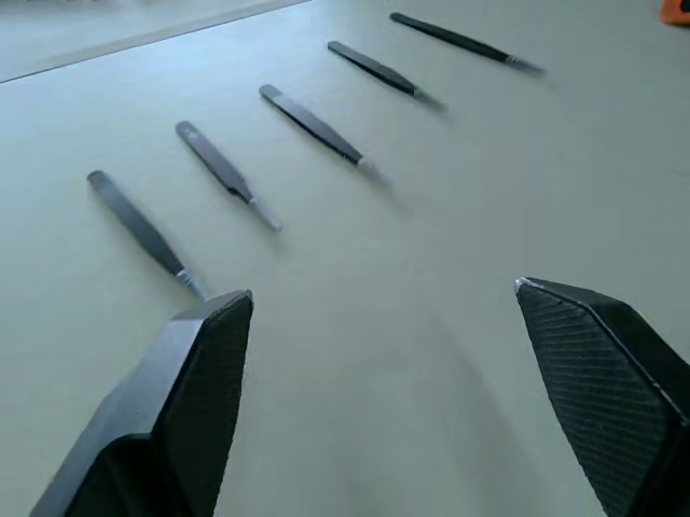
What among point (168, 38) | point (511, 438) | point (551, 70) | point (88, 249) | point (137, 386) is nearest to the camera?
point (137, 386)

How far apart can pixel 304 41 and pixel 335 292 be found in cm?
20.0

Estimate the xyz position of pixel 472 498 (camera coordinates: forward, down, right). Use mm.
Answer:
(107, 62, 32)

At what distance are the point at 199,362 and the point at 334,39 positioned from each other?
261 millimetres

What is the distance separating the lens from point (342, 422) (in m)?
0.12

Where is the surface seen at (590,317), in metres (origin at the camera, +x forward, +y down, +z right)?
(0.073, 0.011, 0.042)

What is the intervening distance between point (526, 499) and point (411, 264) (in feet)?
0.26

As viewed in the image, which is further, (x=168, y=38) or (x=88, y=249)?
(x=168, y=38)

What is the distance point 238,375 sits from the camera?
0.09 metres

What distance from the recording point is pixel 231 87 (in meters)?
0.25

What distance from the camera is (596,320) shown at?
0.07 meters

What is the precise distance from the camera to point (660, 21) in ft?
0.83

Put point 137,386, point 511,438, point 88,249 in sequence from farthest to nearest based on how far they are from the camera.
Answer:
point 88,249 > point 511,438 > point 137,386

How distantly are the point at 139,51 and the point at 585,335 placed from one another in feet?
1.06

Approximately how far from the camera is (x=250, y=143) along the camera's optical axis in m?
0.21

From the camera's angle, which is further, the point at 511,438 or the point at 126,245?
the point at 126,245

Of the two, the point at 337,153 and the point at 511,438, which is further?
the point at 337,153

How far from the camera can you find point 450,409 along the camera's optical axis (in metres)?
0.12

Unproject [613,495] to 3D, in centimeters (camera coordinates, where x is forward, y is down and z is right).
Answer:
(6.8, 3.9, 4.3)

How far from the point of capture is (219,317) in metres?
0.08

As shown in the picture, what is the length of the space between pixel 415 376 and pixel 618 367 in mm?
70

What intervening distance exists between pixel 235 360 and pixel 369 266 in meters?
0.08

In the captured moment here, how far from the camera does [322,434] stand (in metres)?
0.12
